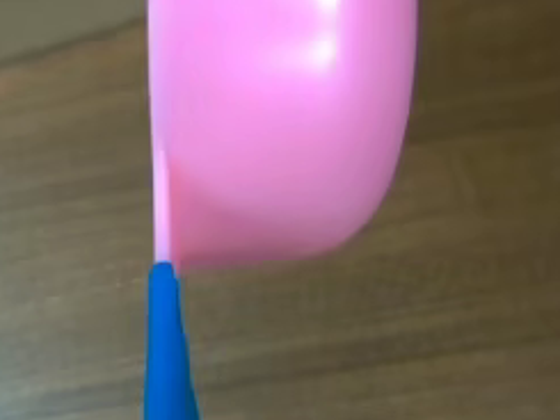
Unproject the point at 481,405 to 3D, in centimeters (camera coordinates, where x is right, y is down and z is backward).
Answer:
(9.8, 9.7, -37.8)

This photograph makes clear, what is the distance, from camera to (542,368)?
0.382 m

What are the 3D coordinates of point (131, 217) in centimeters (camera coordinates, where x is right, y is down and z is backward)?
(-8.9, 0.5, -43.2)

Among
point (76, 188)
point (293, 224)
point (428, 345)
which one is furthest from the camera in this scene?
point (76, 188)

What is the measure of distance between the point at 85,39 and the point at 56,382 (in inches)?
8.74

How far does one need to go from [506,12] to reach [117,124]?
23.8 centimetres

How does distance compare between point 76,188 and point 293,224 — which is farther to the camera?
point 76,188

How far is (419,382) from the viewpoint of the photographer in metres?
0.385

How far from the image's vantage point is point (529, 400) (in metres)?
0.377

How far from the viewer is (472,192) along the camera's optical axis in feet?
1.365

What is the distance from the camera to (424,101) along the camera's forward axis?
1.434 feet

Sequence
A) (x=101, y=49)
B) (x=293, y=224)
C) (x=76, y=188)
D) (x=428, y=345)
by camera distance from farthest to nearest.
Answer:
(x=101, y=49), (x=76, y=188), (x=428, y=345), (x=293, y=224)

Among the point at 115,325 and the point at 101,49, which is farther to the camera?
the point at 101,49

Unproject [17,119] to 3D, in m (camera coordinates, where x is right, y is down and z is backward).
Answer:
(-0.170, -0.059, -0.463)

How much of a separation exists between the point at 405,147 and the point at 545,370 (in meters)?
0.138

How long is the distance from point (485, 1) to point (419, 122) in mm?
86

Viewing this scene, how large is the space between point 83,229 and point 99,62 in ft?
0.372

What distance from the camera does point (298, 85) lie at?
10.5 cm

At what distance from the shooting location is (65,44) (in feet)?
1.568

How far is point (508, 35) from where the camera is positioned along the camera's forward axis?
446 mm

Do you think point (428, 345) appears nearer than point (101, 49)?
Yes

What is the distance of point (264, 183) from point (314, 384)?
296 mm

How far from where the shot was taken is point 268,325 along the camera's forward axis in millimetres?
402
